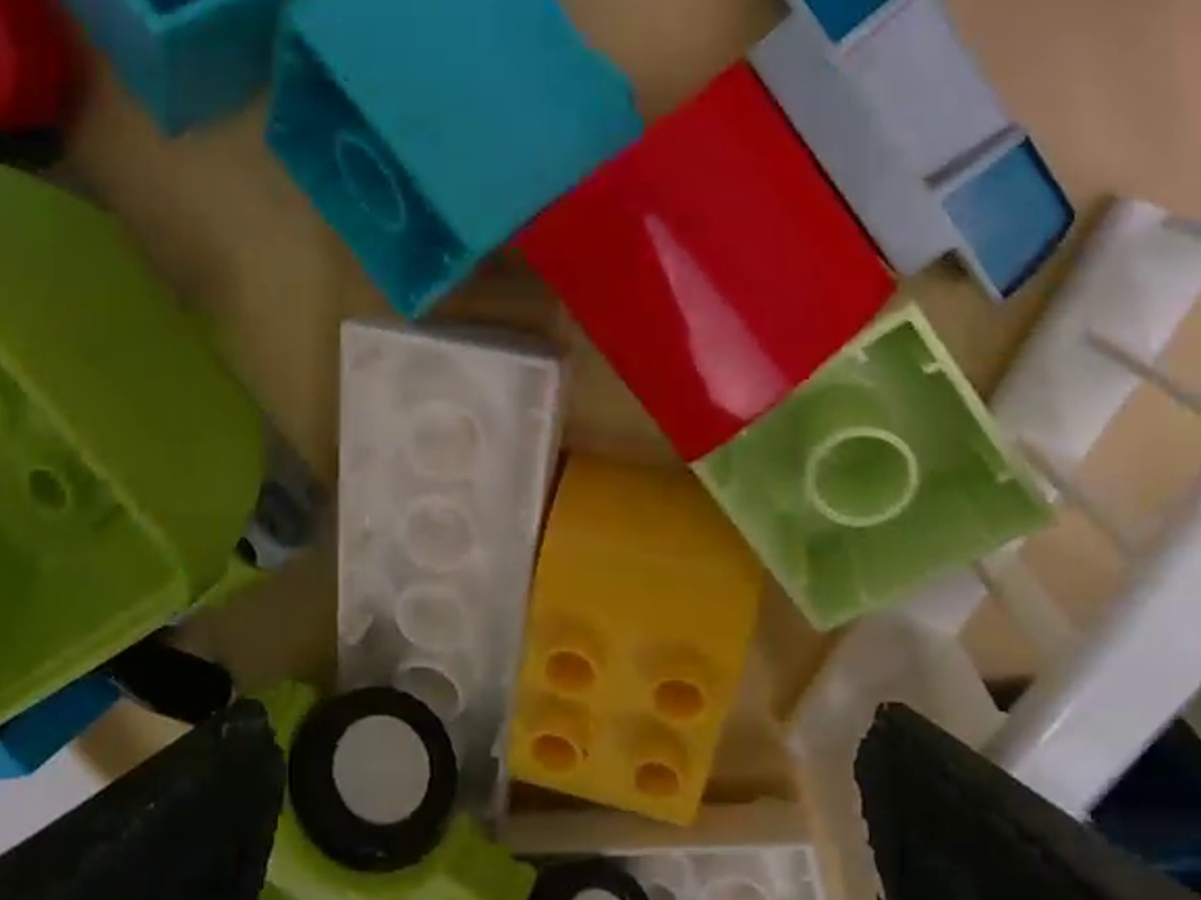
Operator: I'm curious how wide the yellow block located at (x=639, y=633) is. Give it in cm. Format: JSON
Robot: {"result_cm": 3.1}
Operator: Tell me which of the red block located at (x=710, y=258) and the dark-rimmed wheel is more distant from the lens. Format: JSON
Robot: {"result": "dark-rimmed wheel"}
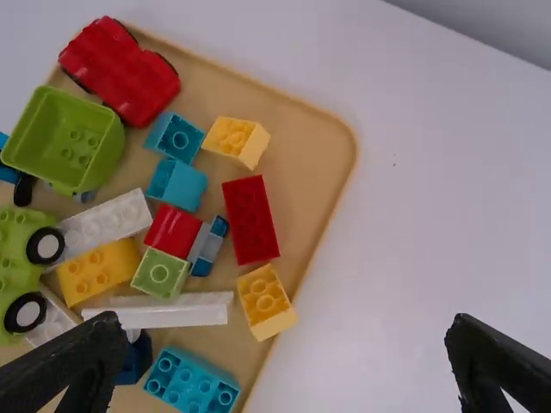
Operator: I'm curious how wide the long red block is. Give it in cm. Format: JSON
Robot: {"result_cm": 3.2}
